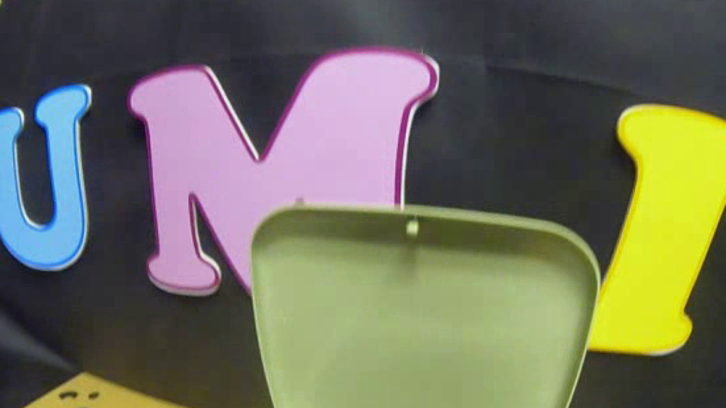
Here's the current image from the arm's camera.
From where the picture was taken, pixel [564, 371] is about 18.5 cm away.
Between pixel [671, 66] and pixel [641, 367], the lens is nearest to pixel [671, 66].
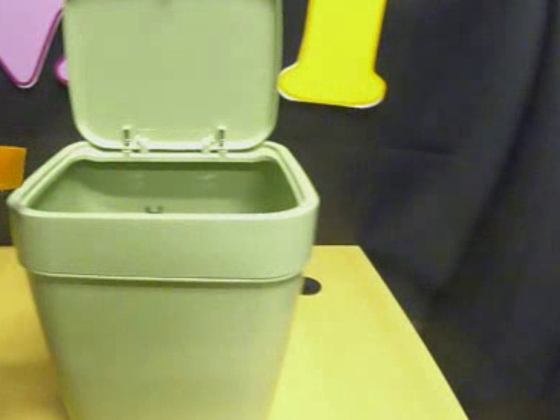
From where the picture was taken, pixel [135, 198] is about 45.3 cm away.
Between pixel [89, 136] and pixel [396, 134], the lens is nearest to pixel [89, 136].
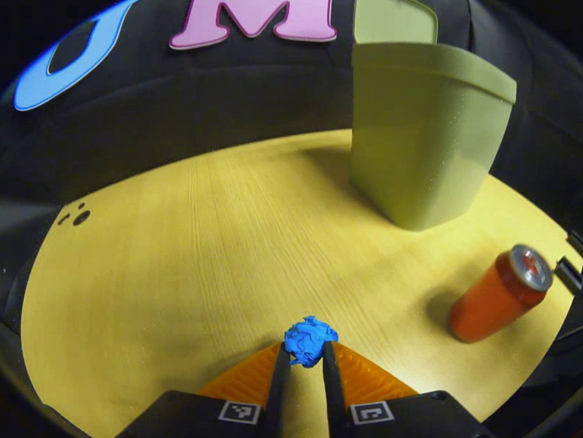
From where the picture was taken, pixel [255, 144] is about 57.1 cm away.
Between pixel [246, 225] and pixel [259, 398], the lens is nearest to pixel [259, 398].
